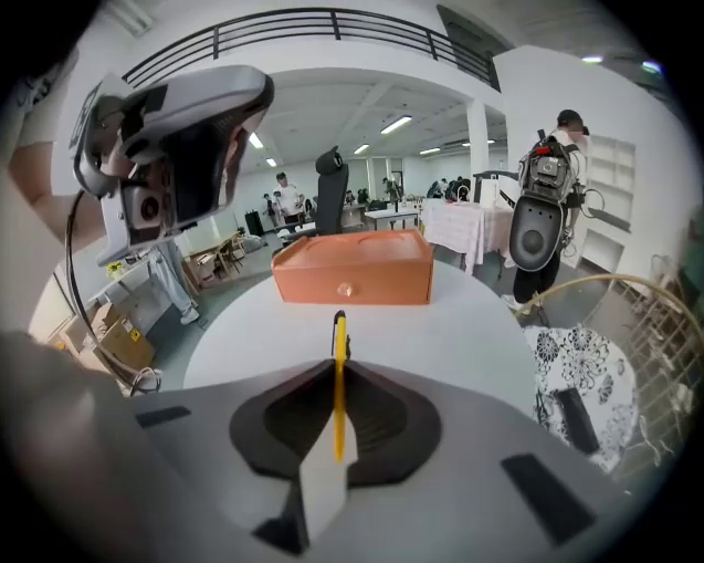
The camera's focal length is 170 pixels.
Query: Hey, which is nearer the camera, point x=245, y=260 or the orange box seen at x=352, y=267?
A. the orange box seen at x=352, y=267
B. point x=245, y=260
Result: A.
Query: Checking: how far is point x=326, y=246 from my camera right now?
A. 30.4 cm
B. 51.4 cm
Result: A.
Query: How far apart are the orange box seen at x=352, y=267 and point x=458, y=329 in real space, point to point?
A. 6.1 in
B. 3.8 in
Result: A.
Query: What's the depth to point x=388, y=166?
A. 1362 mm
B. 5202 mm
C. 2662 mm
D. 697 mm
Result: B.
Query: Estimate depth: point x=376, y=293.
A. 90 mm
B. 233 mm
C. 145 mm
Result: B.
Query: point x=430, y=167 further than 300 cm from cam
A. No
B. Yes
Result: B.
